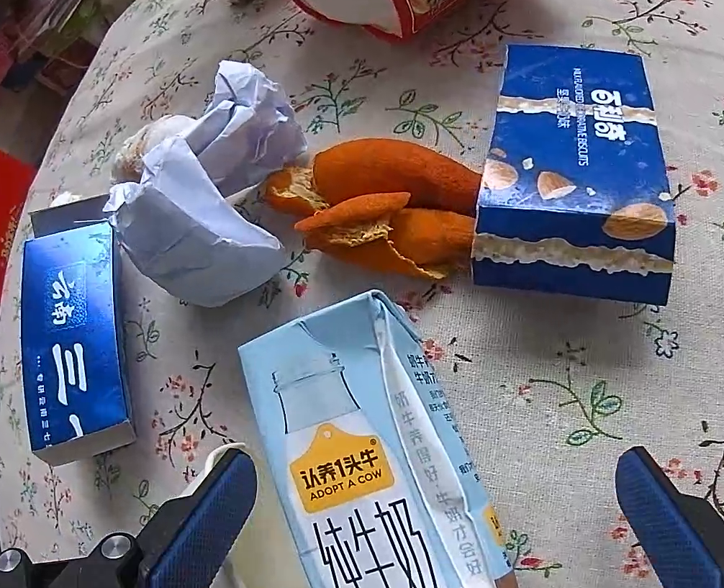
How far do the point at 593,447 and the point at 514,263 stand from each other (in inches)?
2.50

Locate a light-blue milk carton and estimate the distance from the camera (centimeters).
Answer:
[387,495], 11.3 centimeters

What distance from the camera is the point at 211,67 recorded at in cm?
24.8

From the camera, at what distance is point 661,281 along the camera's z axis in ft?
0.33

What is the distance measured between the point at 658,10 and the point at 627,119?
0.10 metres

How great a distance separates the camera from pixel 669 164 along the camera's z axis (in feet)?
0.42

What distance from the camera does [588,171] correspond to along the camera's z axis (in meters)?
0.11

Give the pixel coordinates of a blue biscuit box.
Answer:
(576,178)

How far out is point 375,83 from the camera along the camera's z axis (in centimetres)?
19.0

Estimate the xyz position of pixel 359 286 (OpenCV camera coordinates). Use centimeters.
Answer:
(-0.1, -0.3, 16.5)

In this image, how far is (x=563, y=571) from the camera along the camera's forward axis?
0.360 feet

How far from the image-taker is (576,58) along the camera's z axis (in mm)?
137

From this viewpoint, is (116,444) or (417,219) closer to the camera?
(417,219)

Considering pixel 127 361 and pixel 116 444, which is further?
pixel 127 361

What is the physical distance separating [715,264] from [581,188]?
61 mm

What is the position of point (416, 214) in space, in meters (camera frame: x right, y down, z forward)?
(0.018, -0.027, 0.146)

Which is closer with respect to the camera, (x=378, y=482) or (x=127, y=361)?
(x=378, y=482)

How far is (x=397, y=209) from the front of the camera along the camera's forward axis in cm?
14.4

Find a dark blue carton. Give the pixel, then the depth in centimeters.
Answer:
[70,335], 17.4 centimeters

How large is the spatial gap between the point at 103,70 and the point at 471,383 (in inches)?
17.09
